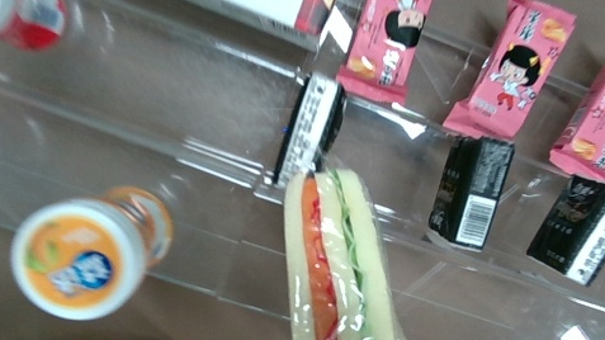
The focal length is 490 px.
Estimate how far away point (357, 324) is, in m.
0.245
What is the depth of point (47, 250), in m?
0.222
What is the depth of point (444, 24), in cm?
44.2
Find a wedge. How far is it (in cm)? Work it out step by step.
Pixel: (345, 313)
Opposite edges: (289, 313), (393, 305)
Span in the image = √((393 − 289)² + (313 − 305)²) = 104 px
Actual span ≈ 5.4 cm
Distance from the camera = focal length × actual span / span in the image = 490 × 5.4 / 104 = 25.4 cm
